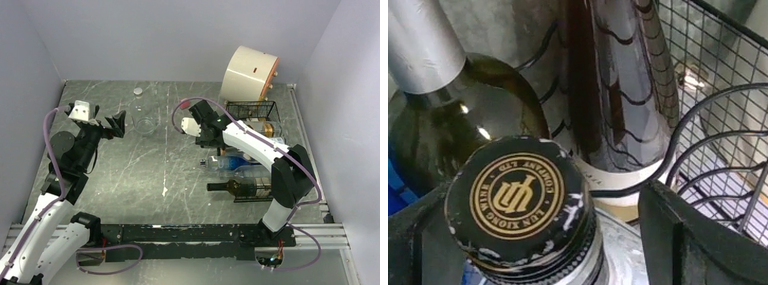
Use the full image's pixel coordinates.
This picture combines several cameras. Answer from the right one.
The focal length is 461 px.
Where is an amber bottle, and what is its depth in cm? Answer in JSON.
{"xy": [607, 57], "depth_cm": 23.2}
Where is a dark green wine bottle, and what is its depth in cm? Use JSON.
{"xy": [433, 105], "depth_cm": 17.9}
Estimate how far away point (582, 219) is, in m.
0.088
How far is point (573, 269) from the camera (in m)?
0.096
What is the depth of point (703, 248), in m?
0.084
